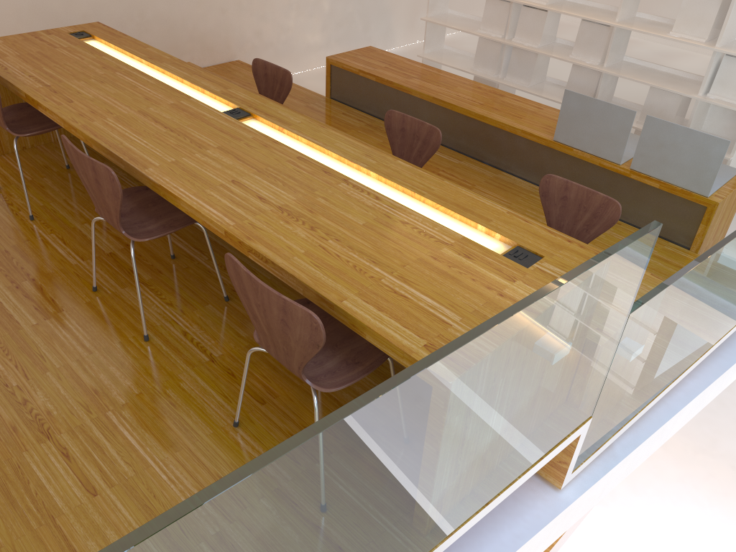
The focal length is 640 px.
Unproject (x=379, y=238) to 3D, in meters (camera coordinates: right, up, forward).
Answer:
(0.04, 0.11, 1.91)

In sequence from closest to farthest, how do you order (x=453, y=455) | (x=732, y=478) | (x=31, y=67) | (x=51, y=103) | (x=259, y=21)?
(x=453, y=455) < (x=51, y=103) < (x=31, y=67) < (x=732, y=478) < (x=259, y=21)

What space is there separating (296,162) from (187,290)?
29.9 inches

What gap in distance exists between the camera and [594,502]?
261 centimetres

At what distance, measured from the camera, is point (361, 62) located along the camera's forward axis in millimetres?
5134

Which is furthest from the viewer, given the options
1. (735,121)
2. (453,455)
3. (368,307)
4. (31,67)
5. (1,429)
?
(735,121)

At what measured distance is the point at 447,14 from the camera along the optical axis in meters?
5.92

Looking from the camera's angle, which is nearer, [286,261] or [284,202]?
[286,261]

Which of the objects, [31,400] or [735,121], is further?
[735,121]

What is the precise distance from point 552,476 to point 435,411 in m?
1.24

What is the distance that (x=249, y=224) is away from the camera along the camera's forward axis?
194 centimetres

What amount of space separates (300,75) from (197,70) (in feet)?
12.4

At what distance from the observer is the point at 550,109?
4487mm

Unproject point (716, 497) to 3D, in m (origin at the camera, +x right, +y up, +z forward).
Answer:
(2.78, -1.77, 5.09)

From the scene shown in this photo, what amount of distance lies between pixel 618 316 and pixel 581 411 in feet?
1.28

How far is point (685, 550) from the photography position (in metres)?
4.69

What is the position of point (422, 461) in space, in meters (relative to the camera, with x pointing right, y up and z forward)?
(0.12, -0.42, 1.43)

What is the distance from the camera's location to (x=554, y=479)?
237 cm

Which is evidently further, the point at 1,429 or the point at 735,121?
the point at 735,121

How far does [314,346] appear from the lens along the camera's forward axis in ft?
5.06

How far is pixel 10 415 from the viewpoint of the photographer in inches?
81.2

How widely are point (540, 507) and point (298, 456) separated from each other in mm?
1539

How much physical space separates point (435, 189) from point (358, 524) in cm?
120
